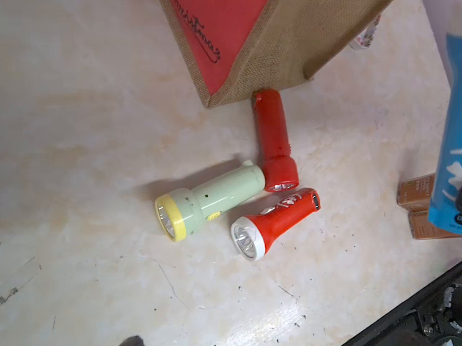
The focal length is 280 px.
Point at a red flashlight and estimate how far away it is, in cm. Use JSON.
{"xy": [256, 231], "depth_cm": 29.9}
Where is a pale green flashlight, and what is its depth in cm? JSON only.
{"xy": [185, 208], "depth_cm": 26.9}
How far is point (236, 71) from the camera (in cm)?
29.6
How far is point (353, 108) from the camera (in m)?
0.482
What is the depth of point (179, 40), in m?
0.343
